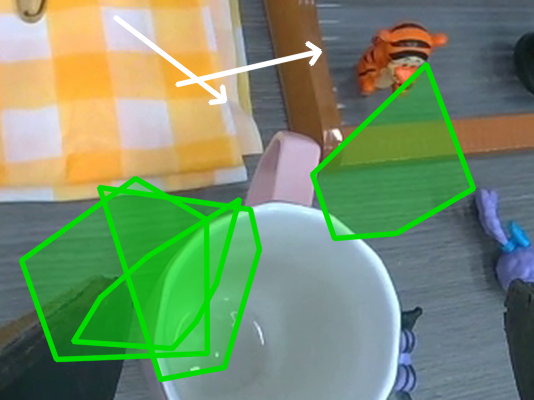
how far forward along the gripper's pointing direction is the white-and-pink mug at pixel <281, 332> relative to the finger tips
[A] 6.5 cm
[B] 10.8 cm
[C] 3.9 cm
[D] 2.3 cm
A
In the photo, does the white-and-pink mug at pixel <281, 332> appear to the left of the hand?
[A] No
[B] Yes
B
